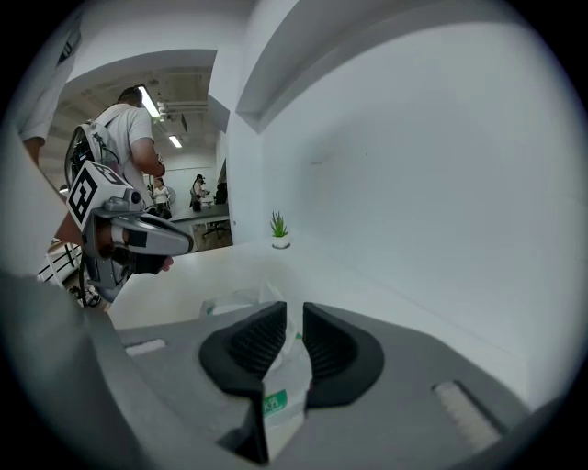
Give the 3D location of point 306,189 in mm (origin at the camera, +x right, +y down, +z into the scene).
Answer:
(43, -161, 476)

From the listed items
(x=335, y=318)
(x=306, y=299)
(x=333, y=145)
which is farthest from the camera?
(x=333, y=145)

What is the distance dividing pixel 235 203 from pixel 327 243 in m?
0.704

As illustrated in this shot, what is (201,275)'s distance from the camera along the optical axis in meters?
0.323

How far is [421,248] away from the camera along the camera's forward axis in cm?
20.1

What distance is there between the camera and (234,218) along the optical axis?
895 millimetres

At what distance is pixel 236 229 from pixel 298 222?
548 mm

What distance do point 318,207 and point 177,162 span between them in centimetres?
633.2

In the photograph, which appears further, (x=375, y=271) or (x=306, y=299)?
(x=375, y=271)

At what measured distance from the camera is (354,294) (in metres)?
0.268

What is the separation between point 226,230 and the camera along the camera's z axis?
327.4cm

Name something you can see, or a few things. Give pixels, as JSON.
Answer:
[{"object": "pack", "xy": [278, 391]}]

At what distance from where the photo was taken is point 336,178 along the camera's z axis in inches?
13.84

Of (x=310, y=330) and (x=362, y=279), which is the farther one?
(x=362, y=279)

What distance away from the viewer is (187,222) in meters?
1.172

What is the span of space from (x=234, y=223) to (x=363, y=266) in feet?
2.750

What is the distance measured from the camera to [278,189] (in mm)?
667

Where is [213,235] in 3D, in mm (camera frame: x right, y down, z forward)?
(-1879, 19, 2960)
